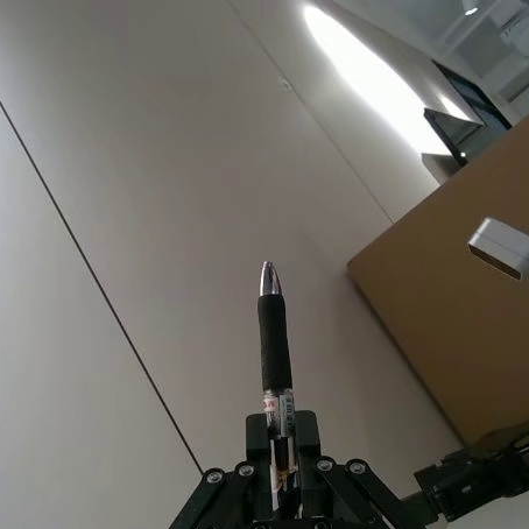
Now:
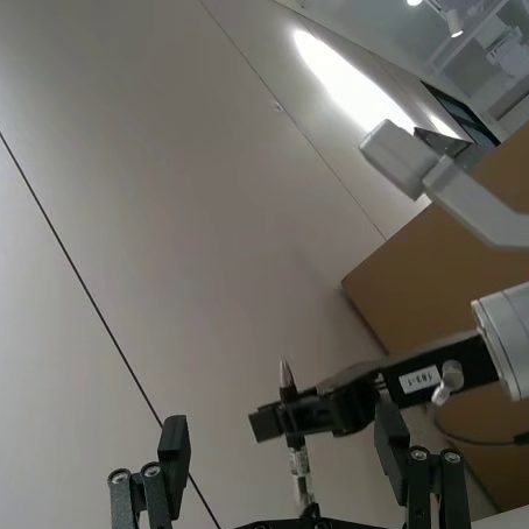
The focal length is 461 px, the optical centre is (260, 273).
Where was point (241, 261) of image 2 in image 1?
[247, 242]
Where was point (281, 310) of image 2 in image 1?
[286, 292]
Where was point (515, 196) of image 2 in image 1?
[527, 180]
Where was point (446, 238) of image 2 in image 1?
[455, 222]
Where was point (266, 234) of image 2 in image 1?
[272, 215]
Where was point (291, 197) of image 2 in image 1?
[298, 178]
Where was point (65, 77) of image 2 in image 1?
[70, 50]
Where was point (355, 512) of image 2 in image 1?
hidden
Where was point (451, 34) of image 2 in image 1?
[465, 11]
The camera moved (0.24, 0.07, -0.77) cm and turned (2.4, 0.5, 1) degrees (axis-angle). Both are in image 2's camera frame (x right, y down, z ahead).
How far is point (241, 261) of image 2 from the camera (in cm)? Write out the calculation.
Match in image 1: (247, 242)
Lens distortion: small
Corrected for the turn = (247, 242) rotated by (-2.4, -0.5, -1) degrees = (243, 262)
Disparity in x = 243 - 241 = 2 px, too small to triangulate
Depth by eye: about 88.6 cm
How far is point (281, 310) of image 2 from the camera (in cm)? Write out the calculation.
Match in image 1: (286, 292)
Lens distortion: small
Corrected for the turn = (286, 292) rotated by (-2.4, -0.5, -1) degrees = (283, 311)
Disparity in x = 283 - 281 = 2 px, too small to triangulate
Depth by eye: about 87.9 cm
